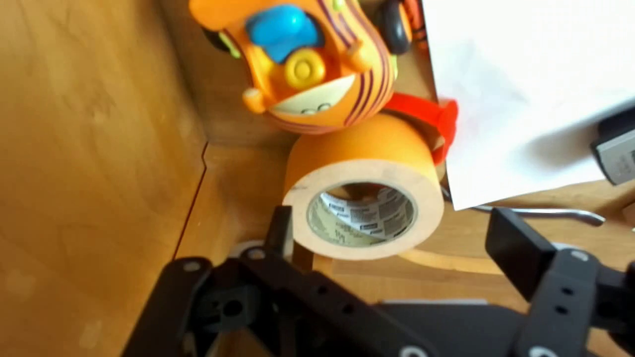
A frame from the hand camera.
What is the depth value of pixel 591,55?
8.2 inches

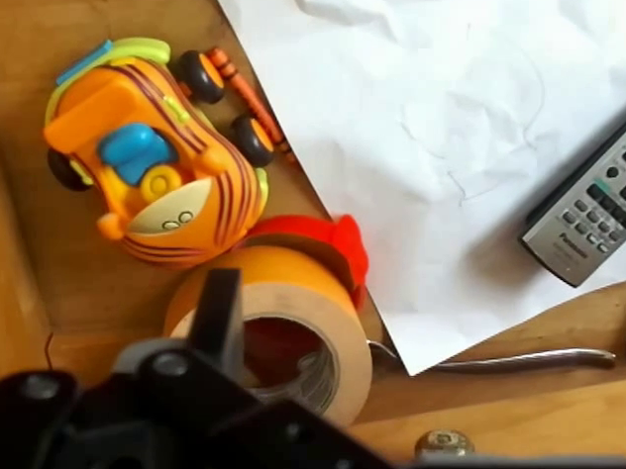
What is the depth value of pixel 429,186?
16.2 inches

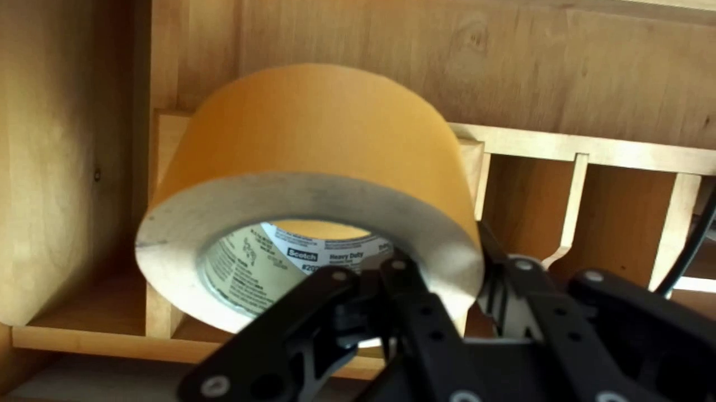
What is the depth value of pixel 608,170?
14.1 inches

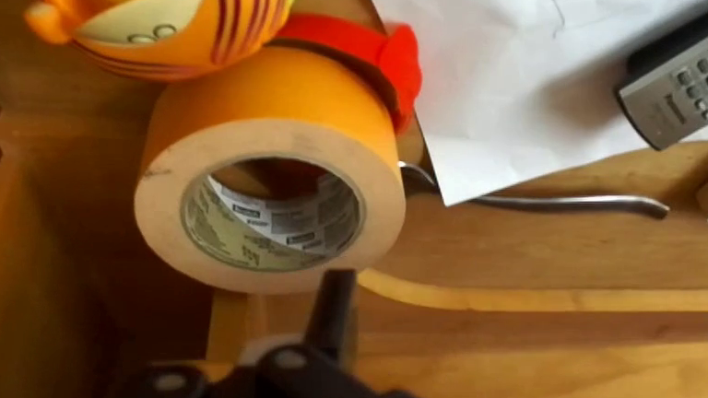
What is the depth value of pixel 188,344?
19.8 inches

